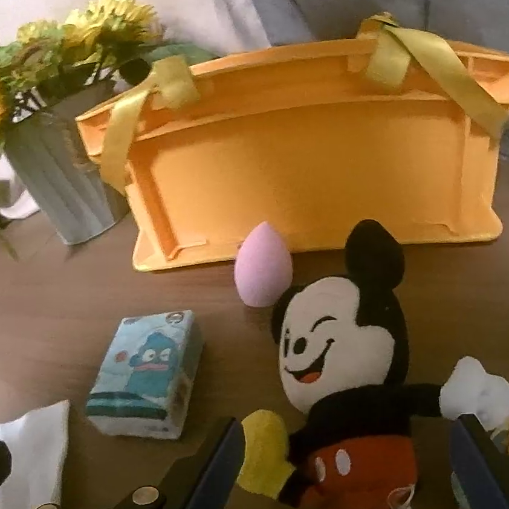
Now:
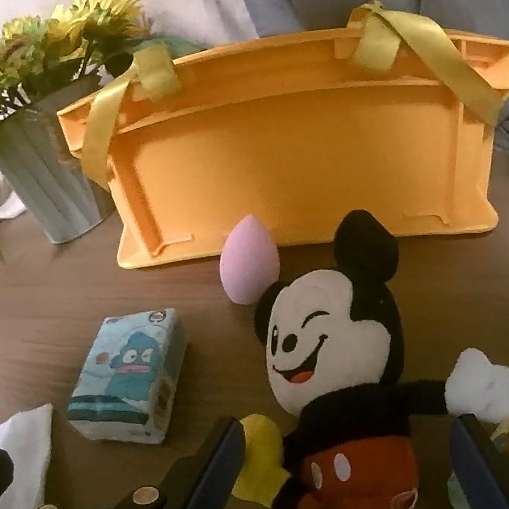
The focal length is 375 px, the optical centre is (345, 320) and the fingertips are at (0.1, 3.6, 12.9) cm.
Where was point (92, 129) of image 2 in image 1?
[111, 135]
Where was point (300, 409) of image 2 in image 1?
[309, 407]
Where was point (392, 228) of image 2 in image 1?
[399, 237]
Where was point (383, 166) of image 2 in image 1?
[393, 176]
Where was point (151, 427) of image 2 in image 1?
[169, 423]
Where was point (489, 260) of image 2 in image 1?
[493, 268]
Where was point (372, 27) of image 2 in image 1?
[384, 43]
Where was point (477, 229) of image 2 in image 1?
[482, 237]
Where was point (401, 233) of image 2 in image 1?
[409, 241]
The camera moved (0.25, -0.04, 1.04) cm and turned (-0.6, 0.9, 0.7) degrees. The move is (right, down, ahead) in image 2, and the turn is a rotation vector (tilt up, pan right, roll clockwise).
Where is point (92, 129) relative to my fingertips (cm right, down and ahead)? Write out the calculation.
In image 1: (111, 135)
Lens distortion: too large to triangulate
Estimated depth ≈ 16.2 cm
Right of the camera ≈ -15.0 cm
Down from the camera ≈ -11.3 cm
Offset = (right, down, depth) - fingertips = (-15.0, -11.3, 16.2) - (0.1, 3.6, 12.9) = (-15.1, -14.9, 3.3) cm
If I closed now, would that point be between the fingertips? no
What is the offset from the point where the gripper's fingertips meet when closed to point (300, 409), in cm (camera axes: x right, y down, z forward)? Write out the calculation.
In image 1: (309, 407)
Lens distortion: small
Corrected for the turn = (309, 407) rotated by (0.6, -0.9, -0.7) degrees = (304, 403)
Shift in y = 403 - 409 = -6 px, too small to triangulate
Estimated depth ≈ 13.5 cm
Right of the camera = (x - centre x) · depth / focal length = (300 - 345) · 13.5 / 375 = -1.6 cm
Down from the camera = (y - centre y) · depth / focal length = (409 - 320) · 13.5 / 375 = 3.2 cm
Offset = (right, down, depth) - fingertips = (-1.6, 3.2, 13.5) - (0.1, 3.6, 12.9) = (-1.7, -0.4, 0.6) cm
If I closed now, would that point be between the fingertips? maybe
